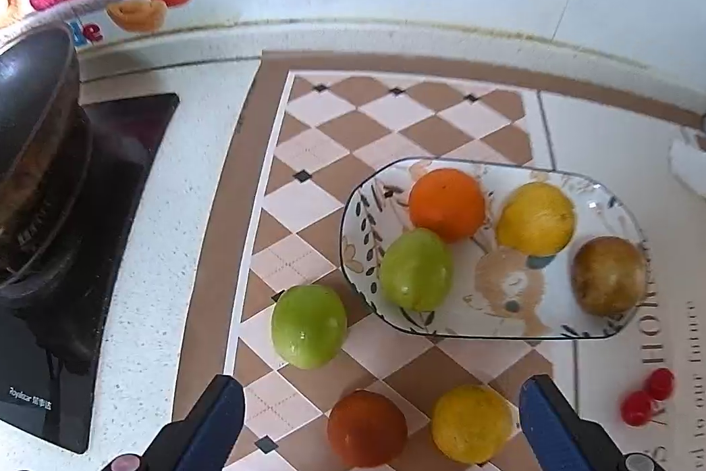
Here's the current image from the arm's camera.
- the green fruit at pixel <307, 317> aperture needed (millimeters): 53
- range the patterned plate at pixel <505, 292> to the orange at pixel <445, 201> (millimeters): 92
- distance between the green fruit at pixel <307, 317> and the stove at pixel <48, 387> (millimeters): 281
